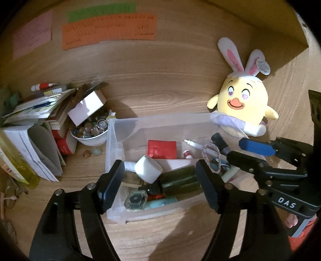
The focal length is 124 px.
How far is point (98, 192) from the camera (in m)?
0.068
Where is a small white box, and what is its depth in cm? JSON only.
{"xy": [86, 107], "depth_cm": 19.7}
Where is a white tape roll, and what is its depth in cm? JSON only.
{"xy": [148, 169], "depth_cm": 16.4}
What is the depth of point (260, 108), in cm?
22.8
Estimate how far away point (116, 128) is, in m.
0.218
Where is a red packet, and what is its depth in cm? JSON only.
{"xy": [161, 149], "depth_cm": 22.8}
